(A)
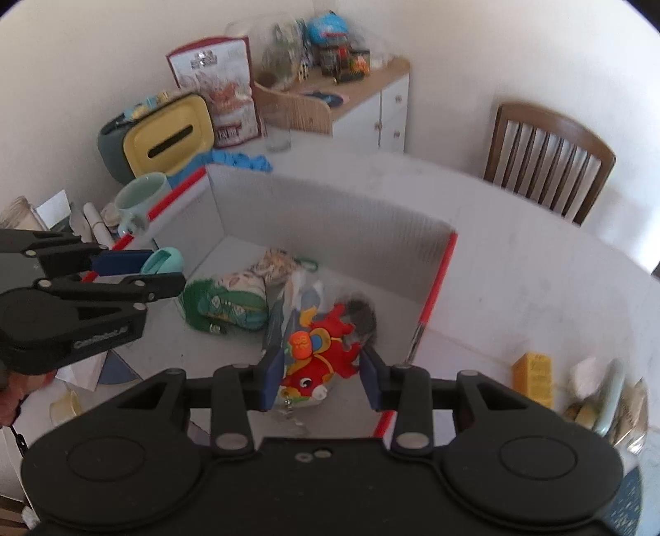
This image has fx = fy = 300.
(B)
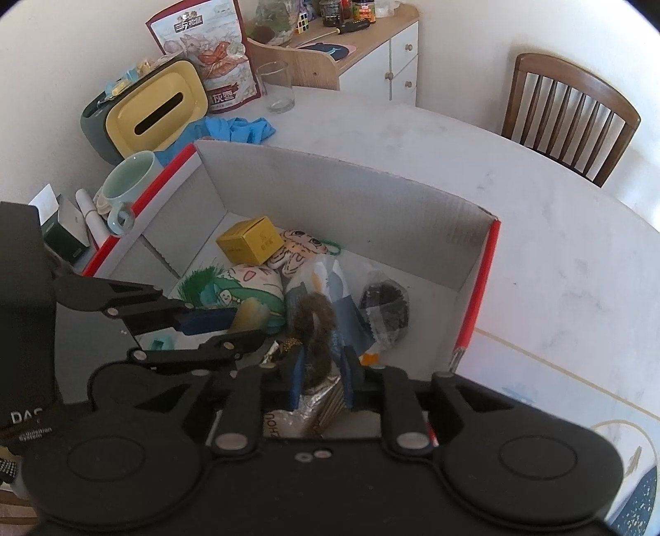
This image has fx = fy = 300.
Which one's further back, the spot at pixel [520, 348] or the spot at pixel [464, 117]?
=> Looks like the spot at pixel [464, 117].
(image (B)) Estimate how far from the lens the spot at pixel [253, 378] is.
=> Somewhere near 8.7 cm.
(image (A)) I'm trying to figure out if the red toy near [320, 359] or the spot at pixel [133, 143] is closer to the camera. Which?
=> The red toy near [320, 359] is closer to the camera.
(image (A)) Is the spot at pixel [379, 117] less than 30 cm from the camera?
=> no
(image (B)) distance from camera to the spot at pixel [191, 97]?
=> The spot at pixel [191, 97] sits about 41.1 cm away.
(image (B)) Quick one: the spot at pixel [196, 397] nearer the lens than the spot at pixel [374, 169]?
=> yes
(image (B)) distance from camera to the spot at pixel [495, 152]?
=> Estimated at 35.3 cm.
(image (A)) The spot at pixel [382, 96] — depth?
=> Around 73.8 cm.
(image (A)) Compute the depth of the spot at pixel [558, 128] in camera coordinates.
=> 66.9 cm, roughly.
